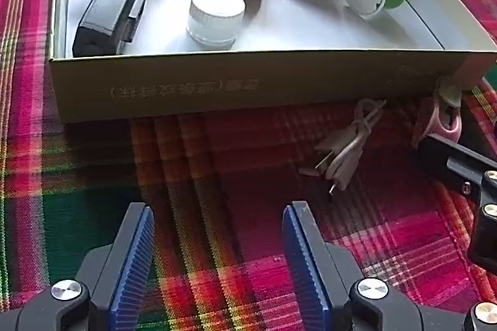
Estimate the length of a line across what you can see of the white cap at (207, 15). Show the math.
Physical span ≈ 2.6 cm
Edge pixels: (189, 12), (242, 21)
Apparent span = √((242 − 189)² + (21 − 12)²) = 54 px
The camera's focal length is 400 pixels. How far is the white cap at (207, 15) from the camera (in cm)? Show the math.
Depth = focal length × physical span / apparent span = 400 × 2.6 / 54 = 19.3 cm
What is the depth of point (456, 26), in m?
0.226
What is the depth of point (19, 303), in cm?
10.9
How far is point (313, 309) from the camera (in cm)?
8.0
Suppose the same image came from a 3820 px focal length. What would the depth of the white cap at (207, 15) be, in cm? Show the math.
Depth = focal length × physical span / apparent span = 3820 × 2.6 / 54 = 183.9 cm
